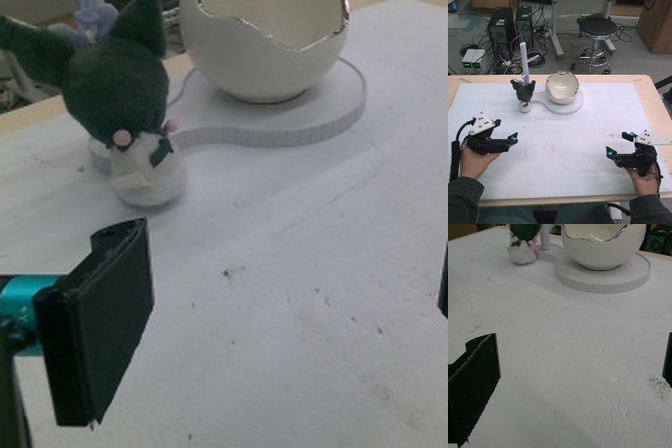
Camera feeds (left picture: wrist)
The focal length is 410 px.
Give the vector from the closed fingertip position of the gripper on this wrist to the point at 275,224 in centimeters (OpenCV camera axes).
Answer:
(1.4, -0.7, 14.7)

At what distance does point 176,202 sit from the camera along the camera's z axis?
0.926ft

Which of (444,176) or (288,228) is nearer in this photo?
(288,228)

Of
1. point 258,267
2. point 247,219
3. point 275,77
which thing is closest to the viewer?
point 258,267

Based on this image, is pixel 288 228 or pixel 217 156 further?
pixel 217 156

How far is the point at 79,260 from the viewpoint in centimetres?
25.2

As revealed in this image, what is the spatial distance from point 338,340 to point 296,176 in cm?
13.1

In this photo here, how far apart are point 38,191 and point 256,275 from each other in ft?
0.576

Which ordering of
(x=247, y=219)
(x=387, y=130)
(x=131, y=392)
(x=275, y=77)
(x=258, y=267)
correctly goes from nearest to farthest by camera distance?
(x=131, y=392) < (x=258, y=267) < (x=247, y=219) < (x=275, y=77) < (x=387, y=130)

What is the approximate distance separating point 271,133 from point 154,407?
210 mm

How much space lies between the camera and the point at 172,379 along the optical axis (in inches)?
7.63

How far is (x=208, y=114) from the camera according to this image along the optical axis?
33.3cm

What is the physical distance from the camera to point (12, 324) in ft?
0.249

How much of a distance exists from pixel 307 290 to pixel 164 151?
0.118 m

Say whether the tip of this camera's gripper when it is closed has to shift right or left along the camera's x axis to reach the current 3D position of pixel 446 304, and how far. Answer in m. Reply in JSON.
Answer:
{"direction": "right", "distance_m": 0.037}

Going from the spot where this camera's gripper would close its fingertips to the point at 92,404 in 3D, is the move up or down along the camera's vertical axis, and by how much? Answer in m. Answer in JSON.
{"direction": "down", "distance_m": 0.023}

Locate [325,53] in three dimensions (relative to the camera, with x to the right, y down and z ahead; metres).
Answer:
(0.076, -0.128, 0.297)

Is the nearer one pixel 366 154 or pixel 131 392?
pixel 131 392

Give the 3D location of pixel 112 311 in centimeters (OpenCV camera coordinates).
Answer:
(-2.1, 1.7, 8.0)

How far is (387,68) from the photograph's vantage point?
1.318 feet

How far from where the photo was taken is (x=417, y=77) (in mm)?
383

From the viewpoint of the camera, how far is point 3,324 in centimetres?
7.5

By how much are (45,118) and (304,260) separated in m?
0.278

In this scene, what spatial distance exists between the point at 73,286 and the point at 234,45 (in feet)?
0.853

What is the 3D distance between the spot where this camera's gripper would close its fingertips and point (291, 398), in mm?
100

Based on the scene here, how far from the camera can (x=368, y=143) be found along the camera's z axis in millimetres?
314

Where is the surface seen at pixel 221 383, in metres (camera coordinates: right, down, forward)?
(-0.001, 0.075, 0.190)
